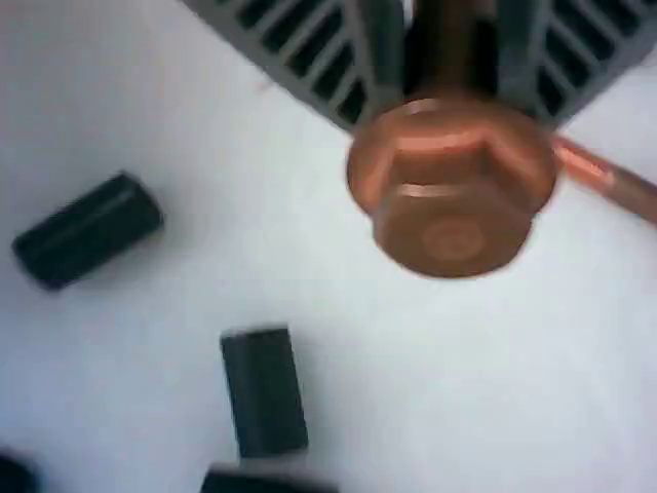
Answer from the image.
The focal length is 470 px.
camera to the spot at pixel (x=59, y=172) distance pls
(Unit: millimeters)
about 263 mm
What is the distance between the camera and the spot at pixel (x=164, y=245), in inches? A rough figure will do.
about 11 in
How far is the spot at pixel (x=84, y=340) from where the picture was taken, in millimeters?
about 276 mm
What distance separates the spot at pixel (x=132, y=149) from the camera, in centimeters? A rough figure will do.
about 26 cm
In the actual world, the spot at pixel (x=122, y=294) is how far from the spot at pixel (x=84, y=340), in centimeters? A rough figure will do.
about 4 cm
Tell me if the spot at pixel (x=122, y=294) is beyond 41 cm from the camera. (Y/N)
N
